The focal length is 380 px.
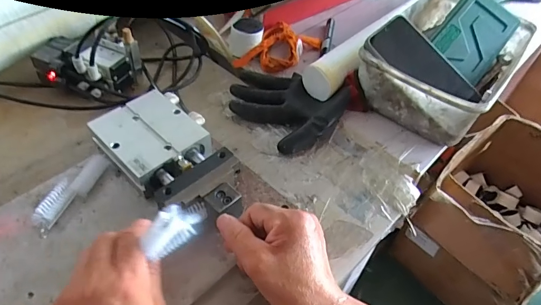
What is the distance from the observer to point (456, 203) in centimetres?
90.3

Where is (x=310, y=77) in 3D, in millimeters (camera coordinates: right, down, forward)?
(55, -104, 518)

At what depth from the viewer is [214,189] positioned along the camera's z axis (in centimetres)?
38.3

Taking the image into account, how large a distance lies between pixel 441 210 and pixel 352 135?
0.58 meters

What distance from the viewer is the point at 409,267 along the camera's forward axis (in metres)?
1.10

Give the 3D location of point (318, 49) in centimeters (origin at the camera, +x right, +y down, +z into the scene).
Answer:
(7.9, -17.0, 61.7)

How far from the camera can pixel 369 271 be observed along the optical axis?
1165 mm

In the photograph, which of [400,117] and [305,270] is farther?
[400,117]

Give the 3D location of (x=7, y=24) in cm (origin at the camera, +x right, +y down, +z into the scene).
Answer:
(-36.1, -17.6, 51.5)

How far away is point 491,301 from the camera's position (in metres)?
0.92

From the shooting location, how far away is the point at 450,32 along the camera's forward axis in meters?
0.53

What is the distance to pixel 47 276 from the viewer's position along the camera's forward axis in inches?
14.13

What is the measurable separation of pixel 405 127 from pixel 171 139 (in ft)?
1.00

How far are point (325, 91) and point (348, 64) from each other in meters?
0.05

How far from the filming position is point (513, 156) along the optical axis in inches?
46.51

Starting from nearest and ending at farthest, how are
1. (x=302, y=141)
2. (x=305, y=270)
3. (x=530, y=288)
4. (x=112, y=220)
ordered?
1. (x=305, y=270)
2. (x=112, y=220)
3. (x=302, y=141)
4. (x=530, y=288)

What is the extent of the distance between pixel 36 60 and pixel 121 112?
0.518 ft

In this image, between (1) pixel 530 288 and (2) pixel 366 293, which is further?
(2) pixel 366 293

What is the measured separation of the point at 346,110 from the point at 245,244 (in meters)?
0.28

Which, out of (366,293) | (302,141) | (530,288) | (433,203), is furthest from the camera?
(366,293)

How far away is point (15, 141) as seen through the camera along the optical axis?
18.77 inches

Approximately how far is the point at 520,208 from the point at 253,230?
43.84 inches

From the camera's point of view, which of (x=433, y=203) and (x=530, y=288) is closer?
(x=530, y=288)
